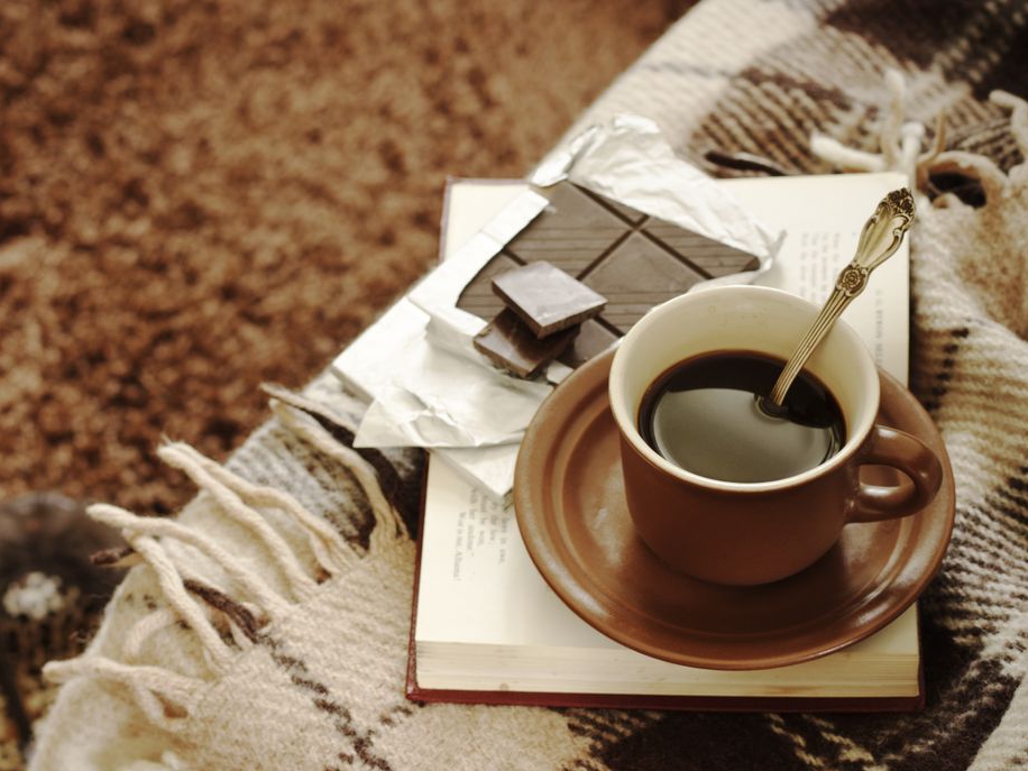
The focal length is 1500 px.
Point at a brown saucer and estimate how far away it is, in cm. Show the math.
Pixel: (682, 602)
Endpoints: (516, 510), (920, 590)
Apparent size = sqrt((920 - 516)^2 + (590 - 510)^2) = 412 px
Actual size ≈ 14.2 cm
Distance from the camera = focal length * actual size / apparent size = 1500 * 14.2 / 412 = 51.7 cm
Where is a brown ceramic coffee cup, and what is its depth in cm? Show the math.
Pixel: (769, 506)
Endpoints: (631, 331), (850, 523)
Apparent size = sqrt((850 - 631)^2 + (523 - 331)^2) = 291 px
Actual size ≈ 9.4 cm
Distance from the camera = focal length * actual size / apparent size = 1500 * 9.4 / 291 = 48.5 cm
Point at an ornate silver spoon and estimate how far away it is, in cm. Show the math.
Pixel: (852, 282)
Endpoints: (769, 405), (908, 193)
Apparent size = sqrt((908 - 769)^2 + (405 - 193)^2) = 254 px
Actual size ≈ 8.0 cm
Distance from the camera = focal length * actual size / apparent size = 1500 * 8.0 / 254 = 47.2 cm
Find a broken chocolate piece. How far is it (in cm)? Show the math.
Pixel: (612, 256)
Endpoints: (502, 250), (758, 262)
Apparent size = sqrt((758 - 502)^2 + (262 - 250)^2) = 256 px
Actual size ≈ 10.2 cm
Distance from the camera = focal length * actual size / apparent size = 1500 * 10.2 / 256 = 59.8 cm
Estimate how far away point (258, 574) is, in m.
0.599
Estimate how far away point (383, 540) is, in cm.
60.0
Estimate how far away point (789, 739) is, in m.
0.542
